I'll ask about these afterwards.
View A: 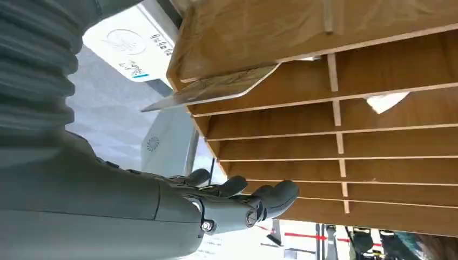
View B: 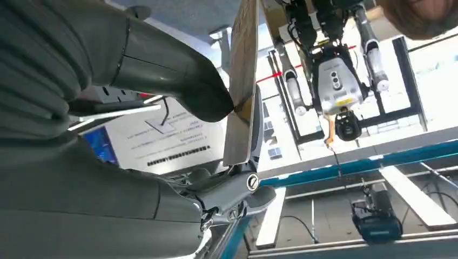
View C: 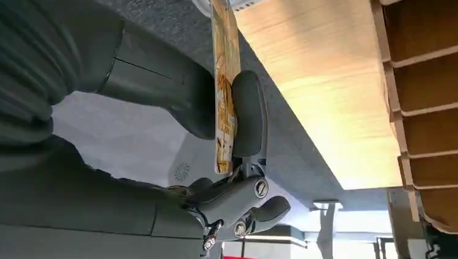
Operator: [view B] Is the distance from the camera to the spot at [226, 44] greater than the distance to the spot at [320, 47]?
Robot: yes
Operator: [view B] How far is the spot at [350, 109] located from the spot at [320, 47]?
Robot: approximately 522 mm
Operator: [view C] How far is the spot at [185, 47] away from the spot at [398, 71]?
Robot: approximately 1252 mm
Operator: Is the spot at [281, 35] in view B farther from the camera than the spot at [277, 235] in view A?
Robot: no
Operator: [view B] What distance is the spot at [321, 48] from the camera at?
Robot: approximately 1790 mm
